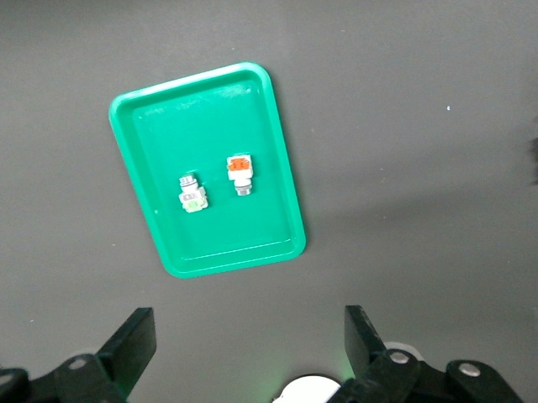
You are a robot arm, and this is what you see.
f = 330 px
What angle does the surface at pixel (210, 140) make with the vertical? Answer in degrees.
90°
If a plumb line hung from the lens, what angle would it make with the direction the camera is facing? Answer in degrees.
18°
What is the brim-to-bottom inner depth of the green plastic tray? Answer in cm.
2.9 centimetres
